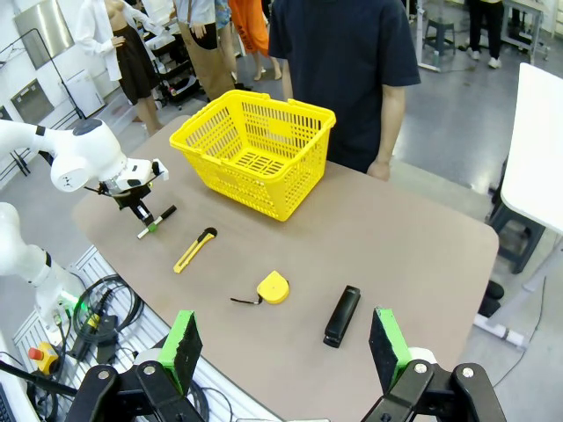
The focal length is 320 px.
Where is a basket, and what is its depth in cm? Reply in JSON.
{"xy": [255, 147], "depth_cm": 94.3}
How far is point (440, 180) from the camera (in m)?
1.98
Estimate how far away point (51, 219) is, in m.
2.40
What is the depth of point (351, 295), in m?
0.58
